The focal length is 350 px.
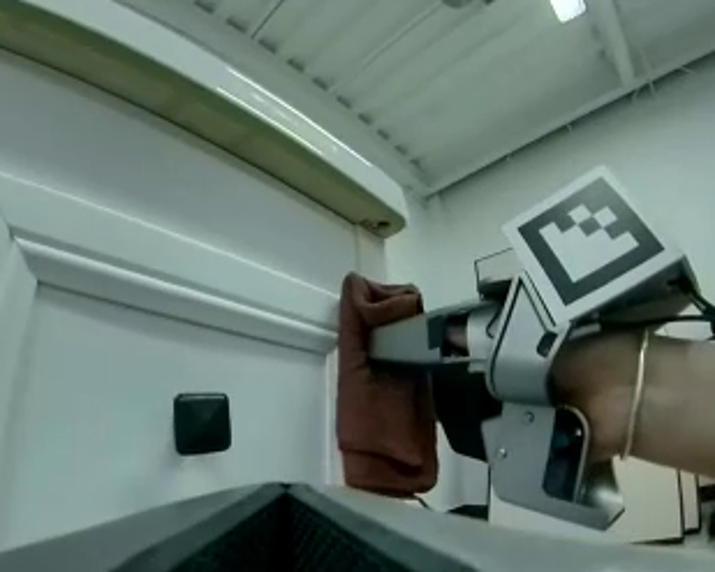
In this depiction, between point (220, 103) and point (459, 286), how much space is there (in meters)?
2.73

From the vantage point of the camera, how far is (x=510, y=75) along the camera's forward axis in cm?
232.7

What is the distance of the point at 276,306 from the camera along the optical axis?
0.23 m

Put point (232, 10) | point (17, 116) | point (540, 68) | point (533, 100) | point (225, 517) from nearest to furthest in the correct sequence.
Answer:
point (225, 517)
point (17, 116)
point (232, 10)
point (540, 68)
point (533, 100)

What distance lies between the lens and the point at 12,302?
10.7cm

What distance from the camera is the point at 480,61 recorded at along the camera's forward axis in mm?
2234

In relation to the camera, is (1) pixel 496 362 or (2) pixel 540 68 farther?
(2) pixel 540 68

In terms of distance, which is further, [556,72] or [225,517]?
[556,72]

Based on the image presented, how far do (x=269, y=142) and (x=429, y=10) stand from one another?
2352 millimetres

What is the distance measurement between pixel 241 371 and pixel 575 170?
3.00 meters

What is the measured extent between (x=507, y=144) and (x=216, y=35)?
233.9 centimetres

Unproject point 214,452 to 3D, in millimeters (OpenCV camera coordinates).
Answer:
(-70, 85, 154)

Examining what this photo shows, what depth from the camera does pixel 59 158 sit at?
14.5cm

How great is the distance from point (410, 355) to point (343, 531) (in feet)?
0.48

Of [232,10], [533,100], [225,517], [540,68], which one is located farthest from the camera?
[533,100]

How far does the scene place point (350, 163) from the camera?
0.32 metres

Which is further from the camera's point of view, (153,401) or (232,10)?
(232,10)

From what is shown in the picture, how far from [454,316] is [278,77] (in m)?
2.41

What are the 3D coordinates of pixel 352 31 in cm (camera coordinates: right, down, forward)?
(3.5, -163.0, 201.0)

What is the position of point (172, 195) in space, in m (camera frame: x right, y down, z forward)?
(-0.116, -0.060, 0.200)

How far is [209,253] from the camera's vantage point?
19.8cm

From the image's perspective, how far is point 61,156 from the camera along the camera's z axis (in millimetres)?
147

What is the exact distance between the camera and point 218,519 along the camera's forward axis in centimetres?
7.3
